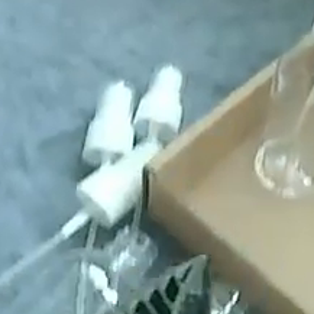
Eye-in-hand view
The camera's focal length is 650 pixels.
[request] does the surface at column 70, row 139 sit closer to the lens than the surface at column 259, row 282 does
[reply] no
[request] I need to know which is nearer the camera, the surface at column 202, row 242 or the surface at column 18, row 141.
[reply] the surface at column 202, row 242
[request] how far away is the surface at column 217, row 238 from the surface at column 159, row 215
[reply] around 40 mm
